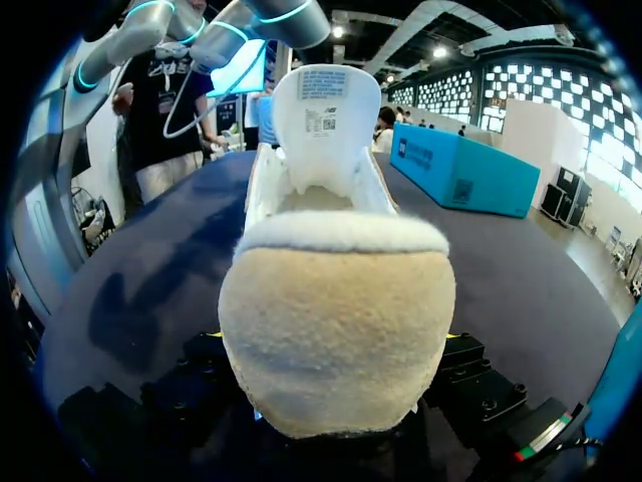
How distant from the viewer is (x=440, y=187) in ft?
1.17

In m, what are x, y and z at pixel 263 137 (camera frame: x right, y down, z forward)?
(-1.015, -1.559, 2.590)

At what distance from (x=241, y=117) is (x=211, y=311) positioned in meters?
3.68

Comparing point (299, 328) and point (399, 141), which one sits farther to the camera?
point (399, 141)

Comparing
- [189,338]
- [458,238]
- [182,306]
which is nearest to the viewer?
[189,338]

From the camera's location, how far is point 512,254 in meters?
0.24

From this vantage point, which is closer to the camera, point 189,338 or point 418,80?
point 189,338

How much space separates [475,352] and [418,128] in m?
0.50

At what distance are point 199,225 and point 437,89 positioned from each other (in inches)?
285.76

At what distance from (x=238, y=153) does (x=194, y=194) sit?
19.58 inches

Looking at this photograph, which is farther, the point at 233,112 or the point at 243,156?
the point at 233,112

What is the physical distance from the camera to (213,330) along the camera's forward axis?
0.441 feet

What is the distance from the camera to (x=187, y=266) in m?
0.19

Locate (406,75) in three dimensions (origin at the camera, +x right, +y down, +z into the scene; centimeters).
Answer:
(239.4, -569.3, 501.4)

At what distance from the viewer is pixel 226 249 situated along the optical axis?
0.724 ft

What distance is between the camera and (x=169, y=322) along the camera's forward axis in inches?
5.14

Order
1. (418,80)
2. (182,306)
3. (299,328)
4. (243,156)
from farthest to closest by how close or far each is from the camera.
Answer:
(418,80), (243,156), (182,306), (299,328)

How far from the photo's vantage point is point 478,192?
1.116ft

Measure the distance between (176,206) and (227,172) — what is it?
0.23m

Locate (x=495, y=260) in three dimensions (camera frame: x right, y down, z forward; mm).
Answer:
(219, 19, 228)

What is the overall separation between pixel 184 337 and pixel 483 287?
0.945 ft

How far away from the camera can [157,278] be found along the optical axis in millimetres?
169

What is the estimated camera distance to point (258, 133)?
284.1 cm
